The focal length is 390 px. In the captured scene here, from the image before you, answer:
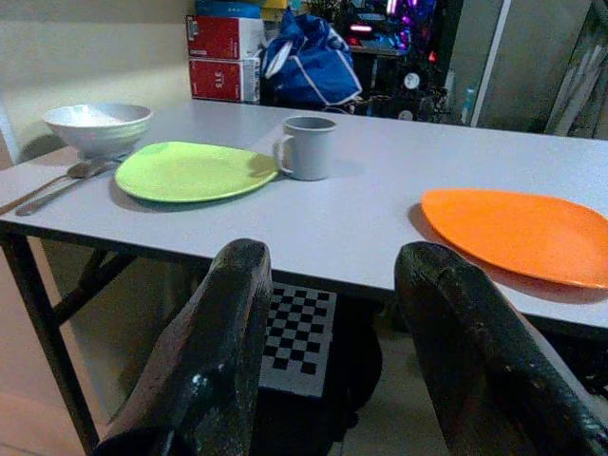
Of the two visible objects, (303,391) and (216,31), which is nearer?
(303,391)

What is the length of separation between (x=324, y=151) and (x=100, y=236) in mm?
294

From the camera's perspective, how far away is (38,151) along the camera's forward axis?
0.618 m

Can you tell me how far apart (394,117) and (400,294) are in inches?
46.06

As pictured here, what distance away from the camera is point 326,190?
1.692 ft

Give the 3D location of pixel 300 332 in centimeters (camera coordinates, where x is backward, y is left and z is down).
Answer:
(-89.2, 0.5, 25.4)

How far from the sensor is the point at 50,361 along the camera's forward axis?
598 millimetres

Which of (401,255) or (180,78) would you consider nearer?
(401,255)

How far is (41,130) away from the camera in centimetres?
61.9

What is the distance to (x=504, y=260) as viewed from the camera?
1.215 feet

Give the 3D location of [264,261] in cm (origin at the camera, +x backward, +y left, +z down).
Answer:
(-9.2, 0.9, 0.9)

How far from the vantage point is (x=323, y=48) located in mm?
1009

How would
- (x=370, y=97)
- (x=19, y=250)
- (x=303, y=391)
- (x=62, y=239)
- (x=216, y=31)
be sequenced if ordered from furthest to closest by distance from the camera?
1. (x=370, y=97)
2. (x=216, y=31)
3. (x=303, y=391)
4. (x=19, y=250)
5. (x=62, y=239)

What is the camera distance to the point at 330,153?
53.5 cm

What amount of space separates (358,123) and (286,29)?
0.357m

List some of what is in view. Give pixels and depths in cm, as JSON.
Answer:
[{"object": "blue bag", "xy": [309, 66], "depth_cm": 99.9}]

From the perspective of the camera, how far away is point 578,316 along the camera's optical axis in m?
0.310

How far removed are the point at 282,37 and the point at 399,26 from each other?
21.94 inches
